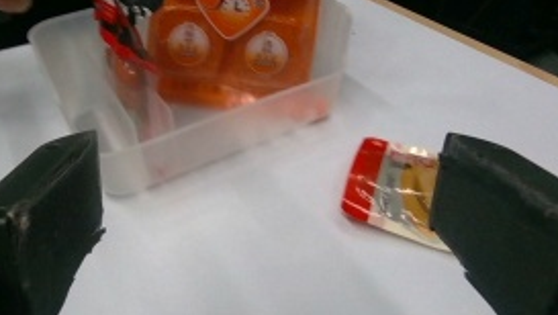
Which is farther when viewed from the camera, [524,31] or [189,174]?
[524,31]

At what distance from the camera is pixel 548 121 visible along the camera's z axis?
16.16 inches

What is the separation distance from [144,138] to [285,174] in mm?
111

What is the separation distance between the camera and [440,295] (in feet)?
0.91

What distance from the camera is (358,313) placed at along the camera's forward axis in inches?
10.45

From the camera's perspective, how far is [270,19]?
1.223 feet

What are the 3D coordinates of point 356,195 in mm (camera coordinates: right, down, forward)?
(52, 26, 316)

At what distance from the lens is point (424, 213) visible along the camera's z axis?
30.8 cm

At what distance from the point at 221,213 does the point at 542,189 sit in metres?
0.26

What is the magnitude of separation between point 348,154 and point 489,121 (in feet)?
0.44

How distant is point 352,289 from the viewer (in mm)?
277

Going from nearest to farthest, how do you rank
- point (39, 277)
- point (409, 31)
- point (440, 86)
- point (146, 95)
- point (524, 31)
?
point (39, 277) → point (146, 95) → point (440, 86) → point (409, 31) → point (524, 31)

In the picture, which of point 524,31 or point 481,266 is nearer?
point 481,266

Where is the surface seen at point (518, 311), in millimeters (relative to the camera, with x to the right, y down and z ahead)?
(37, 24, 76)

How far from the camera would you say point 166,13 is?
1.218ft

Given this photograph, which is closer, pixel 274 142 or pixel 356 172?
pixel 356 172

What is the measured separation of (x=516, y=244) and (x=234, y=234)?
241 millimetres

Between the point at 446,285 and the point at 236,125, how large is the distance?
0.17 meters

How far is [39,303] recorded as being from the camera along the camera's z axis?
68 mm

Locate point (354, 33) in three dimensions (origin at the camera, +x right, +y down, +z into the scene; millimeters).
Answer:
(87, -146, 531)

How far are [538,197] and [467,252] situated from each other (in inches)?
0.84

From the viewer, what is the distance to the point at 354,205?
311mm

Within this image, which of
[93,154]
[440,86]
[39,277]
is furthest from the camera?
[440,86]
